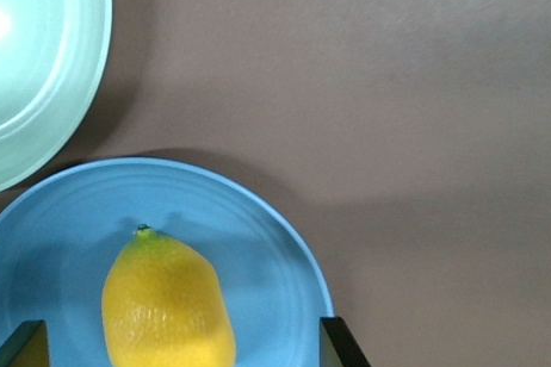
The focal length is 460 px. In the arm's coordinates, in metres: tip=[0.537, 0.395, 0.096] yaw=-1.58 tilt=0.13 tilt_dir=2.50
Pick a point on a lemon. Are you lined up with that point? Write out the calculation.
Lemon: pixel (168, 333)
Going straight down, the gripper lands at: (201, 254)
Gap right in the image ≈ -0.012 m
Gap up in the image ≈ -0.023 m
Image right, in the arm's axes = (cos(yaw), sin(yaw)) = (cos(-1.58), sin(-1.58)) = (-0.009, -1.000)
Image up, in the arm's axes = (-sin(yaw), cos(yaw)) = (1.000, -0.009)
Move = gap right · image right + gap up · image up = -0.012 · (-0.009, -1.000) + (-0.023) · (1.000, -0.009) = (-0.023, 0.012) m
New position = tip + move = (0.537, 0.395) + (-0.023, 0.012) = (0.514, 0.407) m
Distance to move = √((-0.023)² + 0.012²) = 0.026 m
Lined up (within 0.02 m)? 0.026 ≥ 0.02, so no
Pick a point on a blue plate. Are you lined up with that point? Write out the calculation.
Blue plate: pixel (43, 259)
Going straight down, the gripper lands at: (201, 254)
Gap right in the image ≈ -0.090 m
Gap up in the image ≈ -0.016 m
Image right, in the arm's axes = (cos(yaw), sin(yaw)) = (cos(-1.58), sin(-1.58)) = (-0.009, -1.000)
Image up, in the arm's axes = (-sin(yaw), cos(yaw)) = (1.000, -0.009)
Move = gap right · image right + gap up · image up = -0.090 · (-0.009, -1.000) + (-0.016) · (1.000, -0.009) = (-0.015, 0.090) m
New position = tip + move = (0.537, 0.395) + (-0.015, 0.090) = (0.522, 0.485) m
Distance to move = √((-0.015)² + 0.090²) = 0.091 m
Lined up (within 0.02 m)? 0.091 ≥ 0.02, so no
